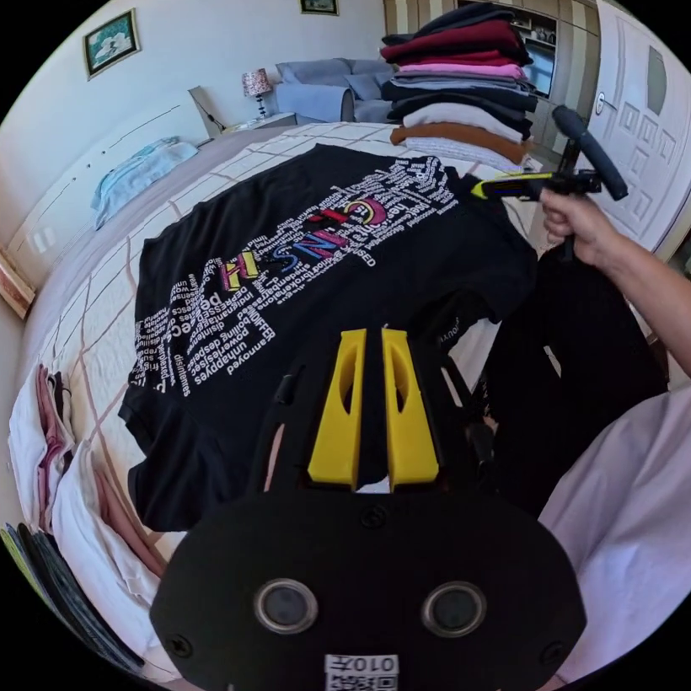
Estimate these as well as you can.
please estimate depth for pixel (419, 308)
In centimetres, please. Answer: 26.0 cm
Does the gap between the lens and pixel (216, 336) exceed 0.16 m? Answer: yes
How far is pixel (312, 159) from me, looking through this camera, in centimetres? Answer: 52.1 cm
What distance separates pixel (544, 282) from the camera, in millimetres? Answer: 330 mm
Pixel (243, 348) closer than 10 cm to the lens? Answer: no
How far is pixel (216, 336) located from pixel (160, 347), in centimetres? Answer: 11.0 cm
